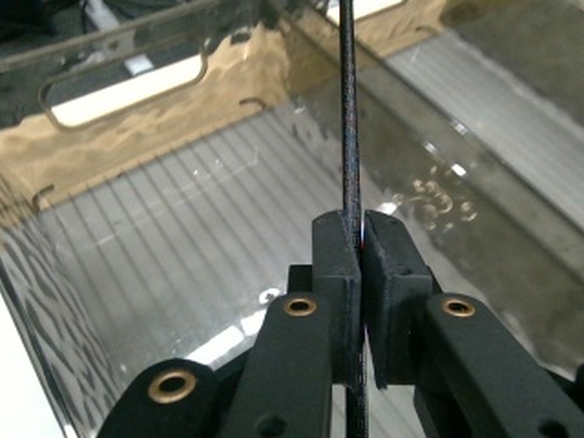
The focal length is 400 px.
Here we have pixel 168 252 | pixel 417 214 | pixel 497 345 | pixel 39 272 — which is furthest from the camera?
pixel 168 252

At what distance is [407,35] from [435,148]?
7.70 inches

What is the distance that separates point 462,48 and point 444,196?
210mm

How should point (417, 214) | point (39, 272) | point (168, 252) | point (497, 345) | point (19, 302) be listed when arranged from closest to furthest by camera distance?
point (497, 345) < point (19, 302) < point (39, 272) < point (417, 214) < point (168, 252)

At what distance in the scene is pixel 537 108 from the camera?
28.3cm

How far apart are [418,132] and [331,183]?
8.1 centimetres

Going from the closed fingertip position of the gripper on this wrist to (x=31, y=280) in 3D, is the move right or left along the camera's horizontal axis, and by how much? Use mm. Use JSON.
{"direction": "left", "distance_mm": 111}

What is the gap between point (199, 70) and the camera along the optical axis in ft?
0.77

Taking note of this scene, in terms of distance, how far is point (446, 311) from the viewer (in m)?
0.07

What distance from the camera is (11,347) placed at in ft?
0.62

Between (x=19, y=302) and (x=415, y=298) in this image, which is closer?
(x=415, y=298)

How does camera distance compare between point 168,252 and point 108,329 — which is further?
point 168,252

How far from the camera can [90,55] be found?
0.19 metres

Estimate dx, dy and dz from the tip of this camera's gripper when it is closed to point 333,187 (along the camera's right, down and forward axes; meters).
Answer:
(0.008, -0.027, 0.125)

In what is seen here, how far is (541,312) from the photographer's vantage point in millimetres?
153

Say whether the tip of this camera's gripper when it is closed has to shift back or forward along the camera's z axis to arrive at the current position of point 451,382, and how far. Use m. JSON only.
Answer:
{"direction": "back", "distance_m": 0.053}

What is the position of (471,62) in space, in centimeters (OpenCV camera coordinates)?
(14.4, -12.5, 30.7)

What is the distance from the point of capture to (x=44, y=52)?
0.600 feet

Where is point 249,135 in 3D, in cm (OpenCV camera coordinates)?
(-2.7, -5.3, 25.6)

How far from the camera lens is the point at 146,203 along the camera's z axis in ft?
0.75

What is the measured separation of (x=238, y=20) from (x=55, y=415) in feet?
0.66

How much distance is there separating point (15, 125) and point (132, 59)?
6.4 centimetres

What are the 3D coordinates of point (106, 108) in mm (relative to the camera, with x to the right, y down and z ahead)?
(-100, -60, 220)

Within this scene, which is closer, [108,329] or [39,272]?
[39,272]

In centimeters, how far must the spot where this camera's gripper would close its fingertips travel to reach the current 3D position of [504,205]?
8.6

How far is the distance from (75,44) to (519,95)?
0.29 m

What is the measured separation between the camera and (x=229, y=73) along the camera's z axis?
9.69 inches
